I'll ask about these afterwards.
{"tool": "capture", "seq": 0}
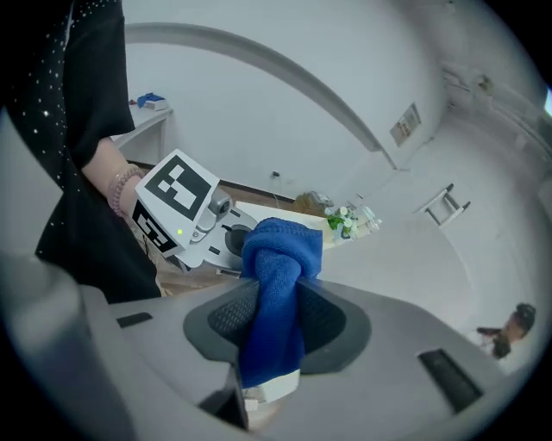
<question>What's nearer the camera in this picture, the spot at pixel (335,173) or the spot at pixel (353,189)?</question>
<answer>The spot at pixel (335,173).</answer>
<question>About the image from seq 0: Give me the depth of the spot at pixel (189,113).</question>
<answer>2.8ft.</answer>
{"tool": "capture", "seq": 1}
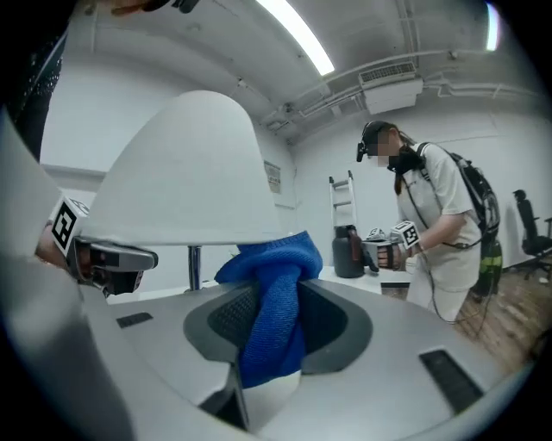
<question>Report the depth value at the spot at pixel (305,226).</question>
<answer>8.6ft.</answer>
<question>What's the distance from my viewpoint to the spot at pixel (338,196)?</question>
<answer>7.3ft.</answer>
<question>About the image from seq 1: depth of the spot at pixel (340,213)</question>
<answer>7.1ft.</answer>
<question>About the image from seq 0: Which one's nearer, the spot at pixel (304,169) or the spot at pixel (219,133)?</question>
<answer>The spot at pixel (219,133).</answer>
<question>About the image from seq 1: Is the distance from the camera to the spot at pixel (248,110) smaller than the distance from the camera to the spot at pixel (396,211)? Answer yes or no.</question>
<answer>No.</answer>
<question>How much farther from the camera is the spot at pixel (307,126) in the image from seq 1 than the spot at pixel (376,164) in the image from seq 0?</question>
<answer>2.8ft.</answer>
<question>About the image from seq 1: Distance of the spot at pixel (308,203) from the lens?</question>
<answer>8.6ft.</answer>
